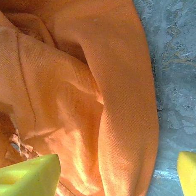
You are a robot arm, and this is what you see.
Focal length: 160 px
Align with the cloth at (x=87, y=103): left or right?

left

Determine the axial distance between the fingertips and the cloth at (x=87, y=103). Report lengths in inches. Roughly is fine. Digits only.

4

